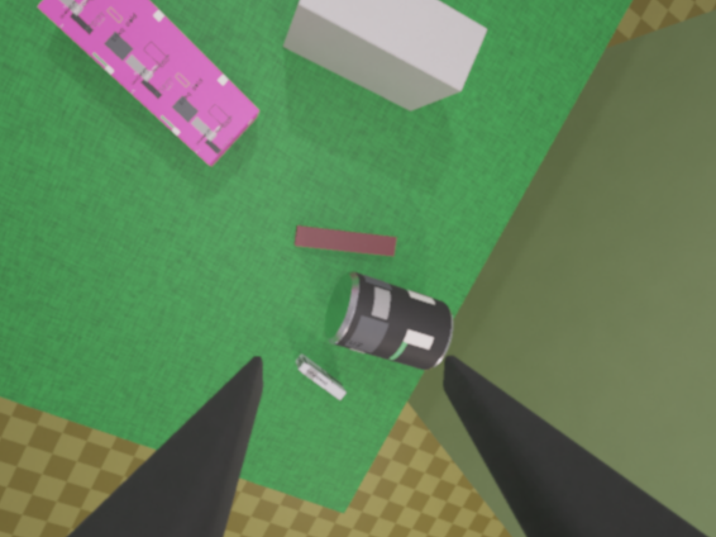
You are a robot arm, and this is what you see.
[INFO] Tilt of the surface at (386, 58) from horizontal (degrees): 89
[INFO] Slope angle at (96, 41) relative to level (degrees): 0
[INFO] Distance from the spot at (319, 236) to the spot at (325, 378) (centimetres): 14.7
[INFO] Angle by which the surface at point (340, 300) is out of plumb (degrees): 0
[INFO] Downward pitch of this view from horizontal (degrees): 71
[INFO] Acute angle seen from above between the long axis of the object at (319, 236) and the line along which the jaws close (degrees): 8
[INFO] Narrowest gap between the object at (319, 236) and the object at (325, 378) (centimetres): 11.6
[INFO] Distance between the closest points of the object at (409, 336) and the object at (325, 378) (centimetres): 3.5
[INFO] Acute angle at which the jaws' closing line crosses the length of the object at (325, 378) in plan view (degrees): 41
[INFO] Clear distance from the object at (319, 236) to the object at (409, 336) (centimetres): 2.2
